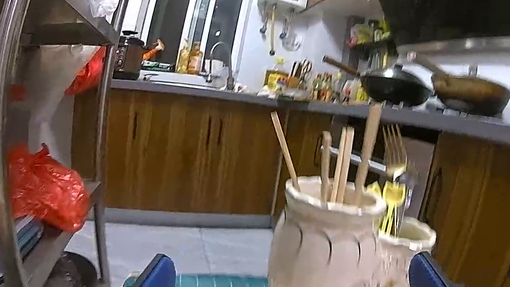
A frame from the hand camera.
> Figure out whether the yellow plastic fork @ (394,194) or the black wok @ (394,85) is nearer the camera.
The yellow plastic fork
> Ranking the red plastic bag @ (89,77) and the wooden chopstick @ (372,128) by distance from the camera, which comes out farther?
The red plastic bag
